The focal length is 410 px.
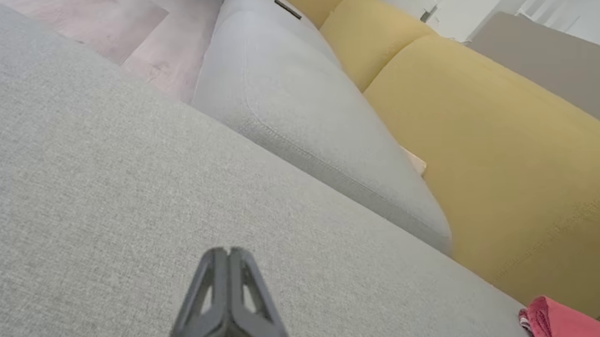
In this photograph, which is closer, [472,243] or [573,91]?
[472,243]

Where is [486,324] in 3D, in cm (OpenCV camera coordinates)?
(20.2, 17.1, 46.1)

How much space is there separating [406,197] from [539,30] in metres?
1.18

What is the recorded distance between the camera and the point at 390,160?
0.94 metres

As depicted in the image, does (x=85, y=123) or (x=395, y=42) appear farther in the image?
(x=395, y=42)

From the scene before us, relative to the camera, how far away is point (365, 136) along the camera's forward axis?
94.2 centimetres

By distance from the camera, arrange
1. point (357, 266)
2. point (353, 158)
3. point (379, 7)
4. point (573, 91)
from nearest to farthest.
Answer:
point (357, 266), point (353, 158), point (573, 91), point (379, 7)

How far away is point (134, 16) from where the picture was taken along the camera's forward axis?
187.5cm

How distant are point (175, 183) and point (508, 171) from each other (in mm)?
861

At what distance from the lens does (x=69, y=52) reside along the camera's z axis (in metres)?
0.39

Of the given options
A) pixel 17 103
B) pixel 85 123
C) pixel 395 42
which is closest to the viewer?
pixel 17 103

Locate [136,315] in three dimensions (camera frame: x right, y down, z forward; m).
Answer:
(-0.083, 0.075, 0.191)

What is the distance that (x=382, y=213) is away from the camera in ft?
2.64

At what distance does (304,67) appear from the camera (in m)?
1.12

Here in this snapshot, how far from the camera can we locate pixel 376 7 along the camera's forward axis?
2230mm

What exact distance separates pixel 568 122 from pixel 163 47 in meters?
1.48

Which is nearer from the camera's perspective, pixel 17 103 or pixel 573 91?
pixel 17 103

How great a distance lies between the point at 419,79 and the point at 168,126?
128.1 cm

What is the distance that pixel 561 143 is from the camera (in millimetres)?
919

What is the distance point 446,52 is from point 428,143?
1.385 ft

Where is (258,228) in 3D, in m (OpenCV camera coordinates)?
(-0.033, 0.048, 0.319)

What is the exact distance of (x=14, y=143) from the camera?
22.9cm

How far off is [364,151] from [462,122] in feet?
1.50
